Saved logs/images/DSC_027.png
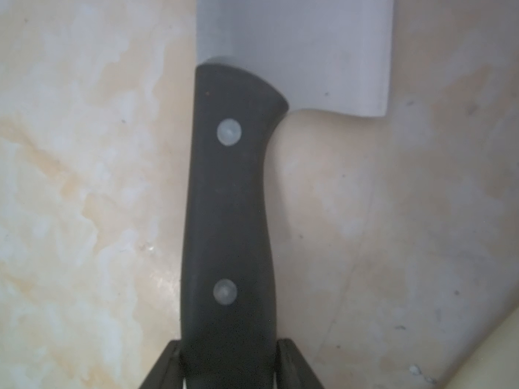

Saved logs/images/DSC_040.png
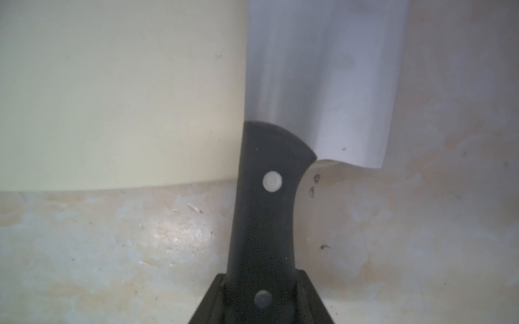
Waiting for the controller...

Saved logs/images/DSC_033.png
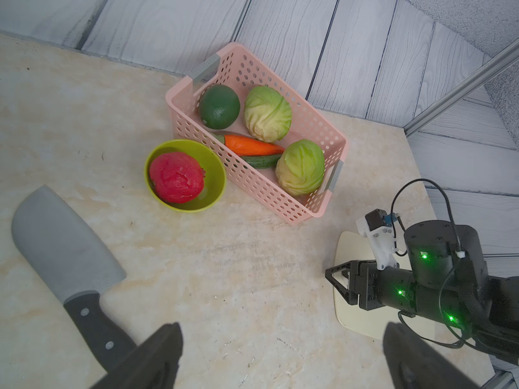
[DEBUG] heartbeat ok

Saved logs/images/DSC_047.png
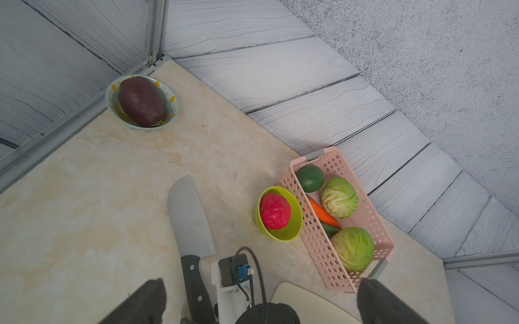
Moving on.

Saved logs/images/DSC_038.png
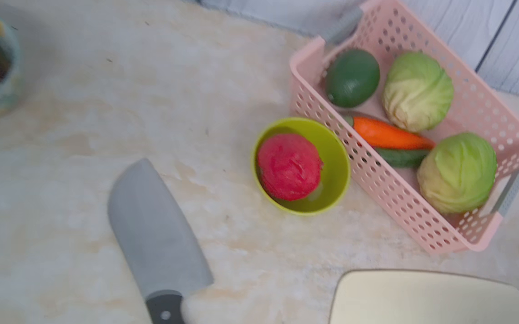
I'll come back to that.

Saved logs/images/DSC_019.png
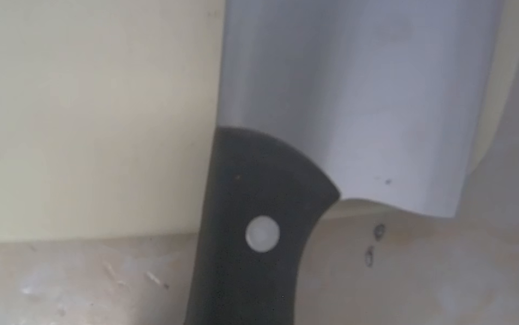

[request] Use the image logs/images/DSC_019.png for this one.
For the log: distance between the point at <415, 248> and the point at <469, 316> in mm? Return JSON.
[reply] {"result_mm": 24}
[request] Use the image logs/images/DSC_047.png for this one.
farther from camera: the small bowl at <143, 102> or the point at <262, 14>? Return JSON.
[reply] {"result": "point at <262, 14>"}
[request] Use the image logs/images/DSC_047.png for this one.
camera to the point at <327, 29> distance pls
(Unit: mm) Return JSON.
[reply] {"result_mm": 430}
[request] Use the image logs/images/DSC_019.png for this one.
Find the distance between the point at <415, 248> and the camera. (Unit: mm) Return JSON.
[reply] {"result_mm": 104}
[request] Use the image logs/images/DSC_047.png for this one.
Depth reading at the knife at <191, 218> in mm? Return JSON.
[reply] {"result_mm": 383}
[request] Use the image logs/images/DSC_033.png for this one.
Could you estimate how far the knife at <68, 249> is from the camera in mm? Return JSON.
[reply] {"result_mm": 290}
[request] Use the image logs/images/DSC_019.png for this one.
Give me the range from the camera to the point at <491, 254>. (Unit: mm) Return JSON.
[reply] {"result_mm": 106}
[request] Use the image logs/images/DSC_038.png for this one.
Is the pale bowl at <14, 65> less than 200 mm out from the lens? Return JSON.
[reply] {"result": false}
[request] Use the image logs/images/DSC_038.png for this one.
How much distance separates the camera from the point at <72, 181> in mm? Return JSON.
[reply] {"result_mm": 362}
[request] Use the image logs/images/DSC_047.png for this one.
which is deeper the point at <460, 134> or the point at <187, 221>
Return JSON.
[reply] {"result": "point at <460, 134>"}
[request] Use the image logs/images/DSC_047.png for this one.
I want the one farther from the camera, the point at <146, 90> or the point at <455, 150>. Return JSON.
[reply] {"result": "point at <455, 150>"}
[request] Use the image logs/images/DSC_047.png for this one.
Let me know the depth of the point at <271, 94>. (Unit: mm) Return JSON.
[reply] {"result_mm": 547}
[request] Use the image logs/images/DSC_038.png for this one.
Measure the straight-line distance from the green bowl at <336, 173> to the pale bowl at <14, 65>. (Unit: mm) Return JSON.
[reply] {"result_mm": 325}
